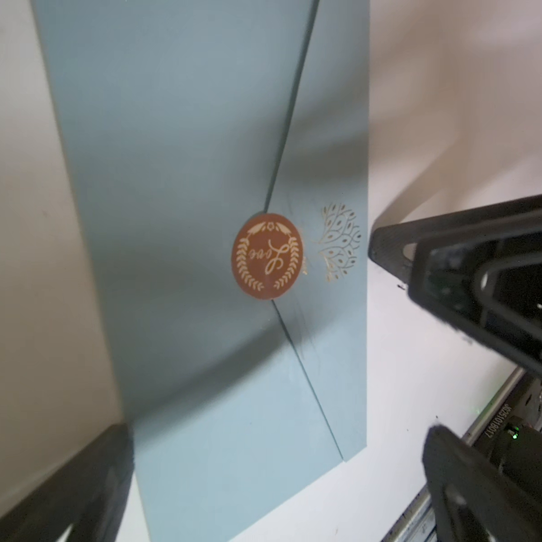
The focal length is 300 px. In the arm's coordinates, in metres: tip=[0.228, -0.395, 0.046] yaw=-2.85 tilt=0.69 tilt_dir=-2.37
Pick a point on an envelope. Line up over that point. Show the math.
Envelope: pixel (209, 98)
Where the gripper would land: (234, 397)
Gap right in the image ≈ -0.009 m
Gap up in the image ≈ 0.099 m
Image right, in the arm's axes = (cos(yaw), sin(yaw)) = (cos(-2.85), sin(-2.85)) = (-0.958, -0.287)
Image up, in the arm's axes = (-sin(yaw), cos(yaw)) = (0.287, -0.958)
Move = gap right × image right + gap up × image up = -0.009 × (-0.958, -0.287) + 0.099 × (0.287, -0.958) = (0.037, -0.092) m
Goal = tip + move = (0.228, -0.395) + (0.037, -0.092) = (0.265, -0.487) m
Distance to move = √(0.037² + (-0.092)²) = 0.099 m
Lined up already (within 0.02 m)? 0.099 ≥ 0.02, so no
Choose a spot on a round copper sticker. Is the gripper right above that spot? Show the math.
Round copper sticker: pixel (266, 253)
Where the gripper would land: (234, 397)
Gap right in the image ≈ 0.014 m
Gap up in the image ≈ 0.052 m
Image right, in the arm's axes = (cos(yaw), sin(yaw)) = (cos(-2.85), sin(-2.85)) = (-0.958, -0.287)
Image up, in the arm's axes = (-sin(yaw), cos(yaw)) = (0.287, -0.958)
Move = gap right × image right + gap up × image up = 0.014 × (-0.958, -0.287) + 0.052 × (0.287, -0.958) = (0.002, -0.054) m
Goal = tip + move = (0.228, -0.395) + (0.002, -0.054) = (0.230, -0.449) m
Distance to move = √(0.002² + (-0.054)²) = 0.054 m
Lined up (within 0.02 m)? 0.054 ≥ 0.02, so no
